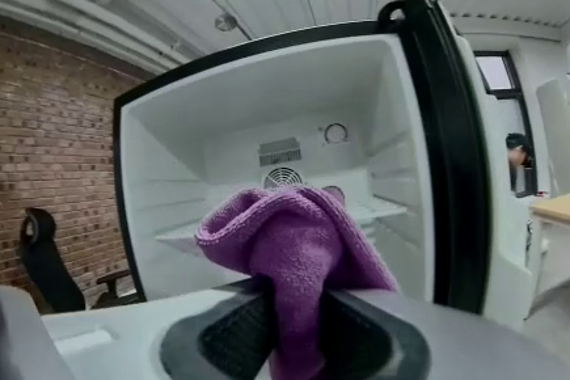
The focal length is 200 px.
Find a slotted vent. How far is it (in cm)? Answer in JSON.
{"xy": [282, 151], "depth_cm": 38.3}
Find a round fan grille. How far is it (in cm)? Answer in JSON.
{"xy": [282, 177], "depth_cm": 38.1}
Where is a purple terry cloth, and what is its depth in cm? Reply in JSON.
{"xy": [296, 235], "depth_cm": 9.4}
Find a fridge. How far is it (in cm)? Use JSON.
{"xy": [425, 163], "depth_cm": 15.3}
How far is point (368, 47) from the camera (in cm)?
17.7
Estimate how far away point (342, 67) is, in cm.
21.6
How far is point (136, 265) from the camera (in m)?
0.218
